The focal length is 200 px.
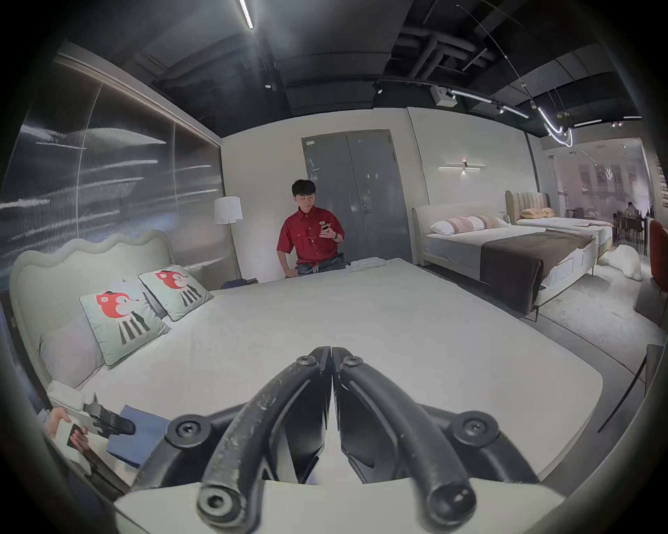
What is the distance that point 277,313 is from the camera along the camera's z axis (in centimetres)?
83.2

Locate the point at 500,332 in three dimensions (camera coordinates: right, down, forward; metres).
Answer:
(0.452, 0.178, 0.393)

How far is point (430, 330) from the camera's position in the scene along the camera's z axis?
20.07 inches

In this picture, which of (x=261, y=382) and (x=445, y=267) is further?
(x=445, y=267)

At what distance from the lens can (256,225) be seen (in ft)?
9.459

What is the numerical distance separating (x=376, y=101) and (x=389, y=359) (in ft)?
12.349

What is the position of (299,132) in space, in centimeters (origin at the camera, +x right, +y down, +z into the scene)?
(-55.4, -214.8, 265.4)

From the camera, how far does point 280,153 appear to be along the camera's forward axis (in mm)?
2713

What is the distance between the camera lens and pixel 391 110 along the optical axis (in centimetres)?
258.2

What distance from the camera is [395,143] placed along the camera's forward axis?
8.924ft

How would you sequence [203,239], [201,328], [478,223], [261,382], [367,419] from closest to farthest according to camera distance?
[367,419]
[261,382]
[201,328]
[203,239]
[478,223]

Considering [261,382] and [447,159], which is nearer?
[261,382]

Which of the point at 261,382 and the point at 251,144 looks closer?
the point at 261,382

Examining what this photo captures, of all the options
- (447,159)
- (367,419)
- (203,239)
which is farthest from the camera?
(447,159)

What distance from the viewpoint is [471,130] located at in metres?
2.604

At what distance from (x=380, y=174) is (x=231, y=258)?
263.9 centimetres

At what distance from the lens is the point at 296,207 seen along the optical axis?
9.453ft

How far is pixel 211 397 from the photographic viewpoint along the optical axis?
0.347 metres

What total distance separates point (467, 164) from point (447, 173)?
53.6cm

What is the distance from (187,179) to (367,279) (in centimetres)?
237.7

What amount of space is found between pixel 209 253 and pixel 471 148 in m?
4.680

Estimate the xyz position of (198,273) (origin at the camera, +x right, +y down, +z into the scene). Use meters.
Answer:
(-1.529, 0.069, 1.902)

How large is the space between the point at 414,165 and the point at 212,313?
131.17 inches
